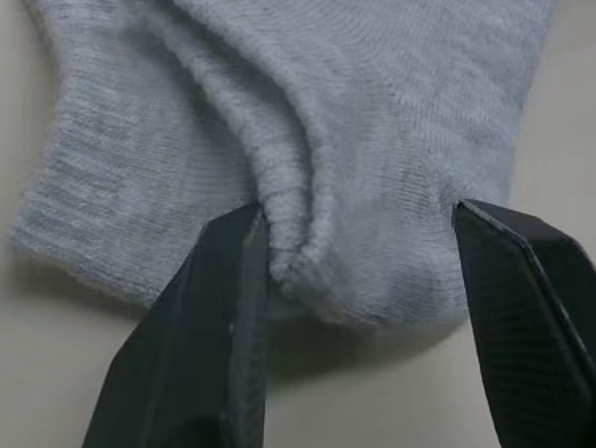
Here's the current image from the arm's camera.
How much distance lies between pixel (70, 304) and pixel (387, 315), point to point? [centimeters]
5.2 centimeters
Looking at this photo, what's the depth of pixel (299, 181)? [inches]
3.8 inches
